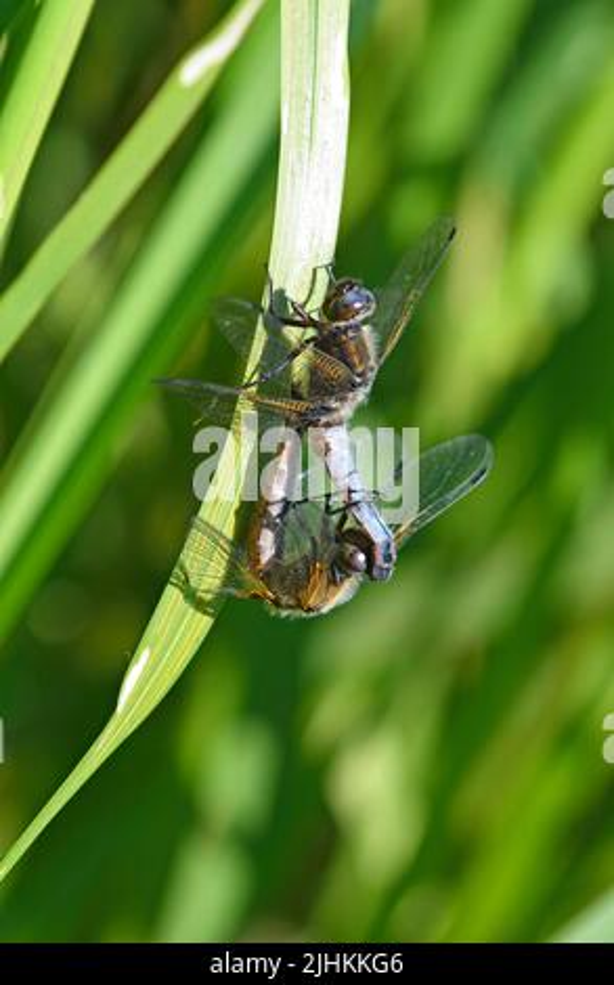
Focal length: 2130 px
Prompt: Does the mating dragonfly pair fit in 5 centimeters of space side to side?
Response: no

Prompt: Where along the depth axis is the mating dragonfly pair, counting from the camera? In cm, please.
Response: about 33.3 centimeters

